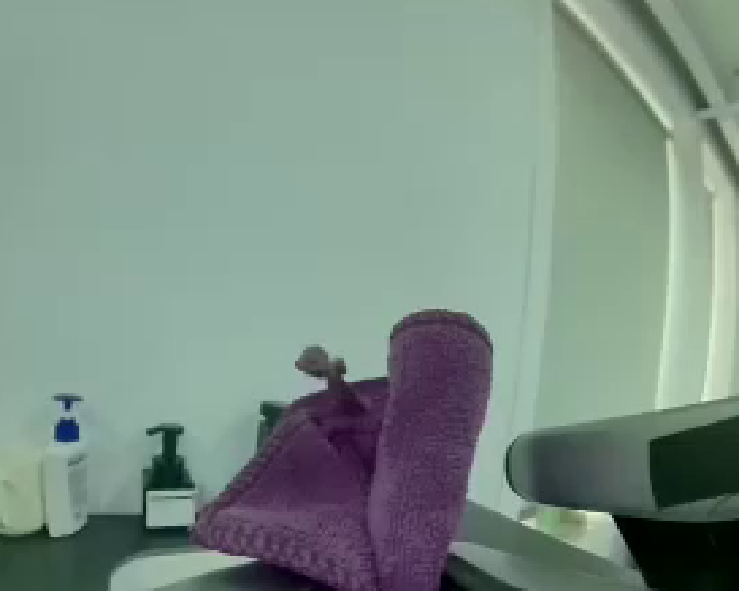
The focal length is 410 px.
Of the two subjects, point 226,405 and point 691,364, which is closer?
point 226,405

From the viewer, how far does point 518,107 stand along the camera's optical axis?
102.8 cm

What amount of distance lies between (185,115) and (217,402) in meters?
0.45

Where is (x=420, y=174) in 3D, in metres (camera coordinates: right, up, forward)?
(0.105, 0.249, 0.831)

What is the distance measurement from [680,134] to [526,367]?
7.496 feet

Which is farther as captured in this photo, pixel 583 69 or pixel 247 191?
pixel 583 69

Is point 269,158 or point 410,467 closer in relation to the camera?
point 410,467

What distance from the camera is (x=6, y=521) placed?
35.7 cm

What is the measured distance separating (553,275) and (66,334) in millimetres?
1402

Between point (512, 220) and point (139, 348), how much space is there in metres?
0.87

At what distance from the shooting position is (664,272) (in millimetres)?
2067

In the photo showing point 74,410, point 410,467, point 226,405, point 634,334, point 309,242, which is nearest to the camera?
point 410,467

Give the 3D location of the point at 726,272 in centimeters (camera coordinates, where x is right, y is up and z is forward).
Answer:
(263.5, 23.4, 247.8)

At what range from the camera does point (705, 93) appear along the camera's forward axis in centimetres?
198.9

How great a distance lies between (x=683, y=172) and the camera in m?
2.17

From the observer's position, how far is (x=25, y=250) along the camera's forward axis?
45.4 cm

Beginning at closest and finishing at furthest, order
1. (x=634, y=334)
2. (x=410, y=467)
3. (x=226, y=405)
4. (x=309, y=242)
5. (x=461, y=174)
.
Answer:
(x=410, y=467), (x=226, y=405), (x=309, y=242), (x=461, y=174), (x=634, y=334)

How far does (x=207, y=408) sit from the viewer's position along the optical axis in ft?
1.92

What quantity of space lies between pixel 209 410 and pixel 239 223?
0.969 feet

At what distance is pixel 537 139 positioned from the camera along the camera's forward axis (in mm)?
1067

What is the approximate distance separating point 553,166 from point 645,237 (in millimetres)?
1198

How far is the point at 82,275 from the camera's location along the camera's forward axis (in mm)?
496

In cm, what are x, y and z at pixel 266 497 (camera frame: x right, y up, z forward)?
(-2.6, -5.0, 9.2)
